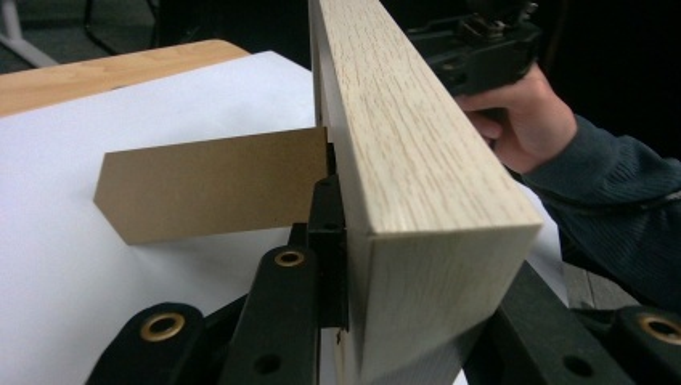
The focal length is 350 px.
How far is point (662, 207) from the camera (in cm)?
26.4
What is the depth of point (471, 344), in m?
0.069
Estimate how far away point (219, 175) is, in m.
0.212
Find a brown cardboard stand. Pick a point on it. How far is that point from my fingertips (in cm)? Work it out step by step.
Where the fingertips would meet: at (370, 215), depth ≈ 11.4 cm
Brown cardboard stand: at (230, 185), depth ≈ 21.1 cm
Forward = object depth - fingertip depth = 21.1 - 11.4 = 9.7 cm
Right of the fingertips ≈ -7.6 cm
Down from the fingertips ≈ -1.2 cm
Straight-line distance = √(forward² + right² + down²) = √(9.7² + (-7.6)² + (-1.2)²) = 12.4 cm
